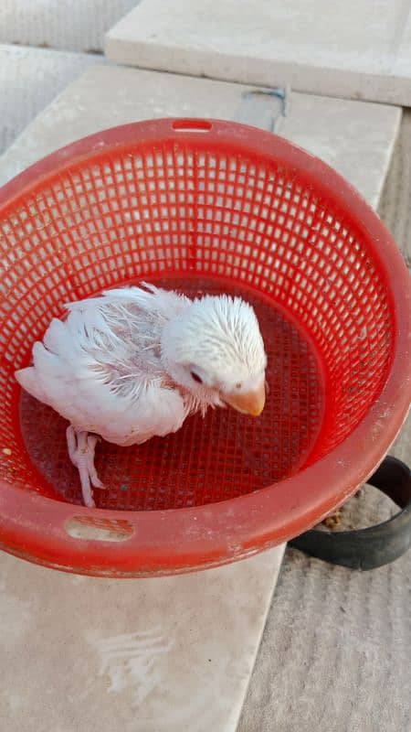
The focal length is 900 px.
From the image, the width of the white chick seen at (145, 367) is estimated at 7.0 cm.
